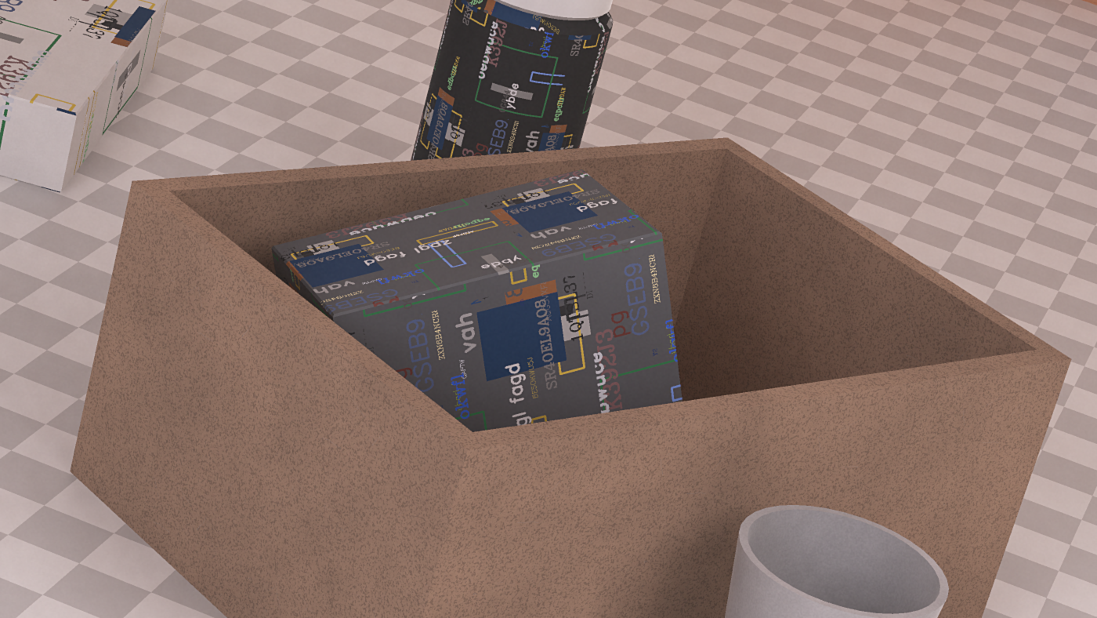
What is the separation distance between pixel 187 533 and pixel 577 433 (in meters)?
0.169

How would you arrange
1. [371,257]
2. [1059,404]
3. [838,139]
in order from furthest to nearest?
[838,139] > [1059,404] > [371,257]

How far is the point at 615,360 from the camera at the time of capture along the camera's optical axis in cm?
116.0

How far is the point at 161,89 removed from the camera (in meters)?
1.582

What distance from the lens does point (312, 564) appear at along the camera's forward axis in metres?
1.103

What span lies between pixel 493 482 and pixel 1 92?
1.513 ft

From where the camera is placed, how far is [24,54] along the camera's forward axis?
1.473 metres

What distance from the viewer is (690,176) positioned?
1.343 m

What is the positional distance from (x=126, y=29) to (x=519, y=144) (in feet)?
0.733

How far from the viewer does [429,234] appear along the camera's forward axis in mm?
1176

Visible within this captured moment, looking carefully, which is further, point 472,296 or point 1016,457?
point 1016,457

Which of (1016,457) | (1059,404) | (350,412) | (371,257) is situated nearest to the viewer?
(350,412)

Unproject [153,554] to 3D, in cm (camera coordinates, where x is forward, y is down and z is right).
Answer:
(117.1, 8.8, -14.3)

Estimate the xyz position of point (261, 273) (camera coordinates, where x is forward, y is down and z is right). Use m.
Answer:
(1.120, -0.012, -0.099)

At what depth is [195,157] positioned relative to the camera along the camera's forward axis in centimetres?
151.6

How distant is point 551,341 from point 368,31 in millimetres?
613

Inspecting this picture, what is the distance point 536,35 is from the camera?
1406 millimetres

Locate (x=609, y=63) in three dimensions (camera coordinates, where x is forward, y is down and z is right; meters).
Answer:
(1.782, -0.134, 0.033)

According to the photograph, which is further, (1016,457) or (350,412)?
(1016,457)

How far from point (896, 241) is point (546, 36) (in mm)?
307

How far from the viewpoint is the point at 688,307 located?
4.510ft

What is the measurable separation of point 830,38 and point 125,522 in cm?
83.7

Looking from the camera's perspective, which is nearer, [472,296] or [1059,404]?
[472,296]
